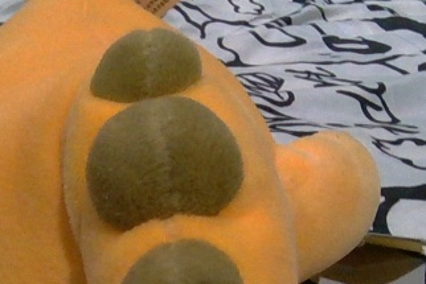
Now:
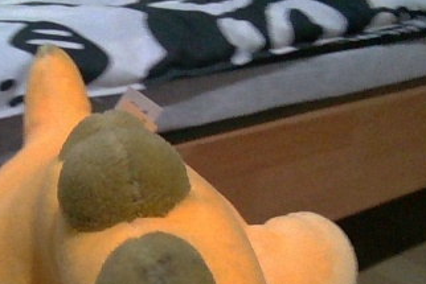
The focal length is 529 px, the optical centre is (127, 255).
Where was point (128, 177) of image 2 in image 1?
moved
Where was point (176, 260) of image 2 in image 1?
moved
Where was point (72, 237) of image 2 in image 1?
moved
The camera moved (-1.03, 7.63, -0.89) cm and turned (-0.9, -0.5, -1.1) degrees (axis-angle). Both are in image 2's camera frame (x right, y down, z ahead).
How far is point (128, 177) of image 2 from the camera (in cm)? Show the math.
Same point in image 1: it moved, so can't triangulate
Estimated depth ≈ 7.7 cm
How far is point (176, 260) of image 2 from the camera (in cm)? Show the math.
Same point in image 1: it moved, so can't triangulate
Estimated depth ≈ 7.2 cm
